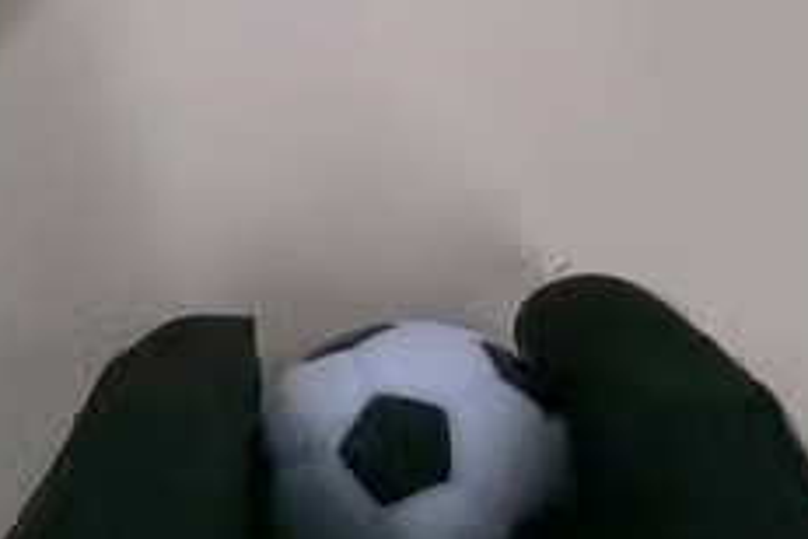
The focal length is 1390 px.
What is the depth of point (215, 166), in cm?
11.2
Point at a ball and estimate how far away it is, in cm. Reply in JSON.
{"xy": [417, 453], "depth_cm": 7.9}
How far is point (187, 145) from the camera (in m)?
0.11
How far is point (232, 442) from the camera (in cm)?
7.7
